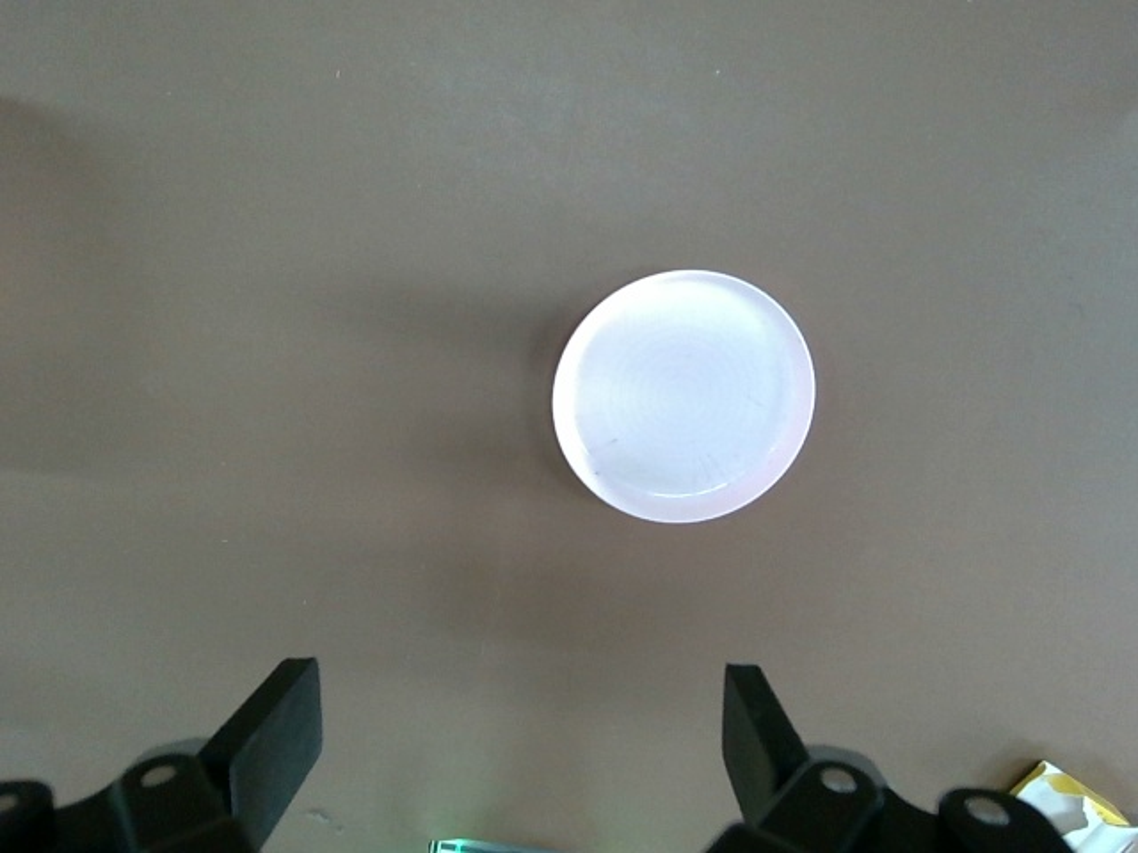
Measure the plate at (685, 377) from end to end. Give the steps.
Real size ≈ 18.4 cm
Edges: (553, 396), (813, 396)
Size in the image = 813 − 553 = 260 px
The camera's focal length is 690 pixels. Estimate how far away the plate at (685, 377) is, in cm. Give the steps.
Depth = focal length × real size ÷ size in the image = 690 × 18.4 ÷ 260 = 48.8 cm
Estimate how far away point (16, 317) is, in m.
0.475
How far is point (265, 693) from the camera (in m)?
0.131
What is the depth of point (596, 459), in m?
0.507
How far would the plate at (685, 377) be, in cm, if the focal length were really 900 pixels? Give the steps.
Depth = focal length × real size ÷ size in the image = 900 × 18.4 ÷ 260 = 63.7 cm
